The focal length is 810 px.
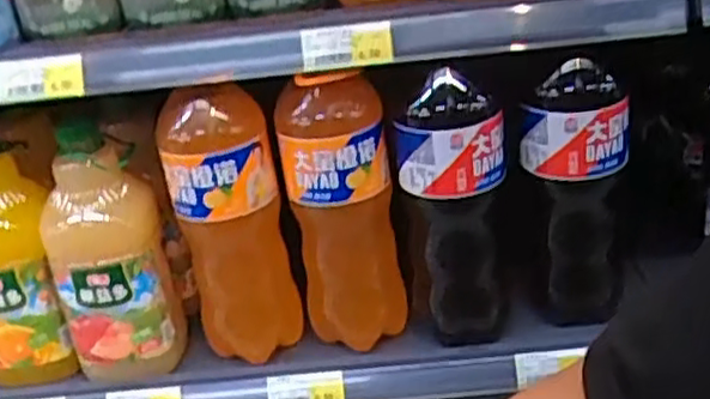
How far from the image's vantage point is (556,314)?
2.970ft

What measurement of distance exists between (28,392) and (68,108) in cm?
33.7

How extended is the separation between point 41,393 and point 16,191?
9.22 inches

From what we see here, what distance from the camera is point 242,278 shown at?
88.1 centimetres

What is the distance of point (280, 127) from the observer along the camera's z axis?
808 millimetres

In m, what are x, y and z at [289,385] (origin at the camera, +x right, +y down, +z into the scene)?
(-0.072, 0.205, 0.897)

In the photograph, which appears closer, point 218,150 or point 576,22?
point 576,22

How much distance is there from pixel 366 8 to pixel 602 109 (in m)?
0.24

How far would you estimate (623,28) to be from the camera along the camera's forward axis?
2.332ft

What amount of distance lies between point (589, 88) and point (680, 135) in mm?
296

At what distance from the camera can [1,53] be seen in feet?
2.53

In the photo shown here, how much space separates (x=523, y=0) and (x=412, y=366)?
15.88 inches

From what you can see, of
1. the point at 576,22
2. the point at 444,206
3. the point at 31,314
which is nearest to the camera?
the point at 576,22

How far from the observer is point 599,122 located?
751 millimetres

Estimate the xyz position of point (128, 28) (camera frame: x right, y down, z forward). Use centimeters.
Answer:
(-21.3, -16.1, 76.8)

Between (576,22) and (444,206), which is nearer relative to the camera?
(576,22)

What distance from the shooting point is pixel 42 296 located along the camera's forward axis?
0.89 metres

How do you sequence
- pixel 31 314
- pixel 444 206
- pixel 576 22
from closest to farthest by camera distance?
pixel 576 22 → pixel 444 206 → pixel 31 314

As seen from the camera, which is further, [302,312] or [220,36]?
[302,312]

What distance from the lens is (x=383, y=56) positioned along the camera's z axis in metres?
0.73

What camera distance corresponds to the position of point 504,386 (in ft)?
2.86

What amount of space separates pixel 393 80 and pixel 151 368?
42.7 cm

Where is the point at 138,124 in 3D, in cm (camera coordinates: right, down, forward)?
(-22.3, -7.8, 84.0)
